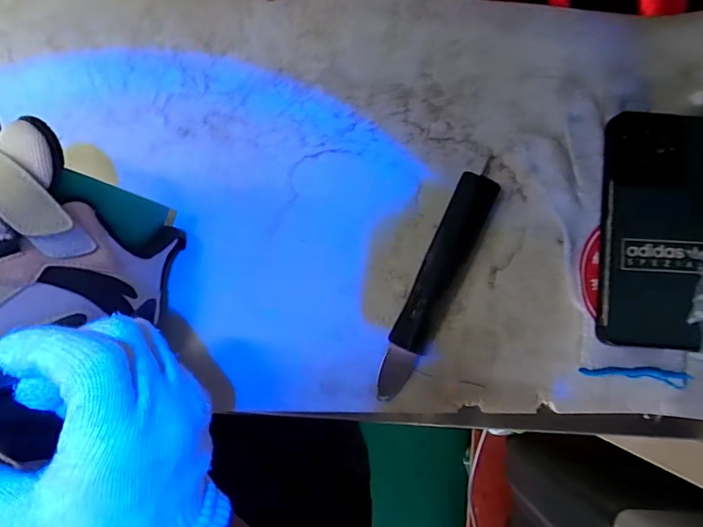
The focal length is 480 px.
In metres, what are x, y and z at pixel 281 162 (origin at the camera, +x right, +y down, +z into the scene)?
(-0.049, -0.070, 0.336)

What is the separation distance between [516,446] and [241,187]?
80.3 cm

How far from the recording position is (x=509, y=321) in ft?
1.150

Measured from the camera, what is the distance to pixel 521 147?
35.1 cm

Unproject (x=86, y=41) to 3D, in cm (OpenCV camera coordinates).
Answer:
(-17.7, -14.8, 32.6)

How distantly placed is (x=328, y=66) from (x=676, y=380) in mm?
333

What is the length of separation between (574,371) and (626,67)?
226 mm

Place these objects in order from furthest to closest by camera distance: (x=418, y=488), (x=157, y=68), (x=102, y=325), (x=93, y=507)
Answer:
(x=418, y=488) → (x=157, y=68) → (x=102, y=325) → (x=93, y=507)

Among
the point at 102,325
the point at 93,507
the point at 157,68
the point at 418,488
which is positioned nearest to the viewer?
the point at 93,507

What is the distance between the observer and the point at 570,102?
35.3 cm

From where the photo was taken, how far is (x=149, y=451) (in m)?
0.200

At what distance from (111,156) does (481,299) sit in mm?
275

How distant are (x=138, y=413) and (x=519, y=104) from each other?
1.039 feet

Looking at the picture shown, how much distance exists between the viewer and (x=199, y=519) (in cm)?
24.9

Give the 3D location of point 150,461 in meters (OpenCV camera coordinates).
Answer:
(-0.085, 0.084, 0.200)

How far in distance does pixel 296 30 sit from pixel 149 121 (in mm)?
119

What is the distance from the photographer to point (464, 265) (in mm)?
341

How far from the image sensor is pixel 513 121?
353mm

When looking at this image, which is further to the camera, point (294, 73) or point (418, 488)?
point (418, 488)

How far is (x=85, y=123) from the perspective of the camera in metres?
0.324

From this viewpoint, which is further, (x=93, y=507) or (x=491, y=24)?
(x=491, y=24)

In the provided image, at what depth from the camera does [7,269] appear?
0.724 ft

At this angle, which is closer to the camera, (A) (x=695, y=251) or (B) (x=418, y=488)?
(A) (x=695, y=251)
